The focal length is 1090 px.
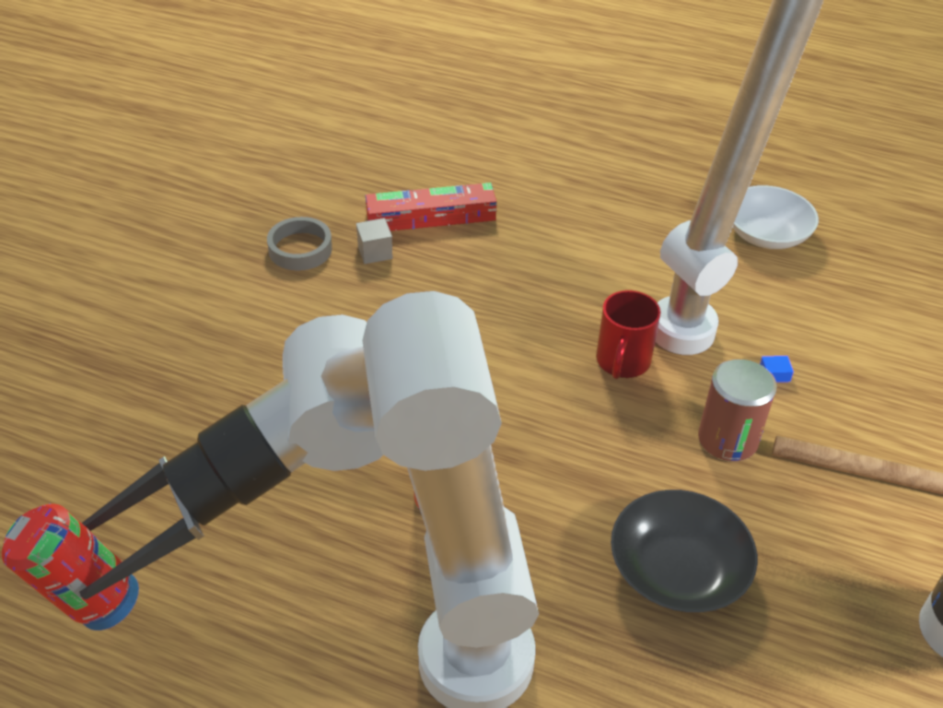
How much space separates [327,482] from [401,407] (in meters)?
0.56

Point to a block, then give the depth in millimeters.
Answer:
(374,241), 1540 millimeters

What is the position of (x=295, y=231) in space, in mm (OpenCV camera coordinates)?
(-261, -180, 1606)

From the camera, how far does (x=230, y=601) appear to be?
117.4 cm

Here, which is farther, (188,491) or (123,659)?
(123,659)

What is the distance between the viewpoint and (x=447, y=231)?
5.309 ft

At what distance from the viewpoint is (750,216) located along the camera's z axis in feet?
5.41

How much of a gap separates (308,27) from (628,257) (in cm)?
83.8

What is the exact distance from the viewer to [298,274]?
5.072 feet

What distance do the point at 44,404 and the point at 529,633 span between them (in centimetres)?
68.4

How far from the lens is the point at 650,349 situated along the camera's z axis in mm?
1396

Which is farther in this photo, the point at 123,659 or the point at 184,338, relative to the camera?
the point at 184,338

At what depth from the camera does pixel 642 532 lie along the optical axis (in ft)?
4.05

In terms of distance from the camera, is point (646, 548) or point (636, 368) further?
point (636, 368)

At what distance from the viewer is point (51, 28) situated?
2009 millimetres

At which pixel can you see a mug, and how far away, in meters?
[627, 343], 1.371 meters

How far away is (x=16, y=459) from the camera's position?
4.278 feet

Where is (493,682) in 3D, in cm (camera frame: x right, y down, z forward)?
(2.1, 32.5, 107.6)

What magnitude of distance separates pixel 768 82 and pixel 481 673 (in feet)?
2.31
